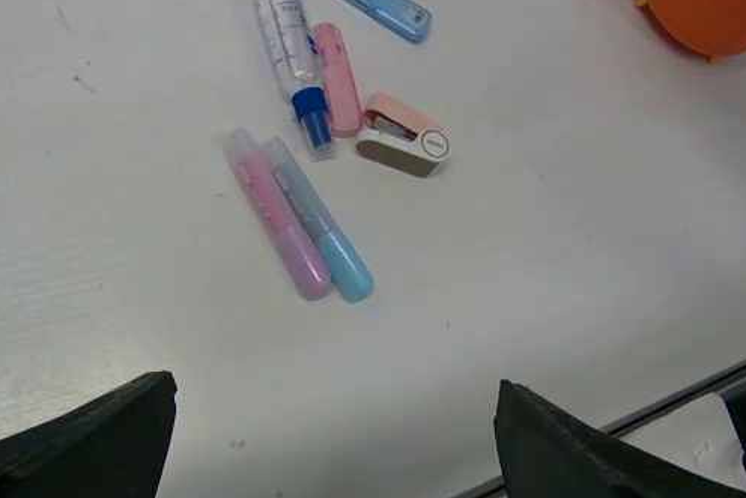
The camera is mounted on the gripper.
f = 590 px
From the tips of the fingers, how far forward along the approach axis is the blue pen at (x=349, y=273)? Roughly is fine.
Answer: 19 centimetres
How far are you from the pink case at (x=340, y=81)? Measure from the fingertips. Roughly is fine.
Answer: 32 centimetres
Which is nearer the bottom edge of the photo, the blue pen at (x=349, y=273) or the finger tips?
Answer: the finger tips
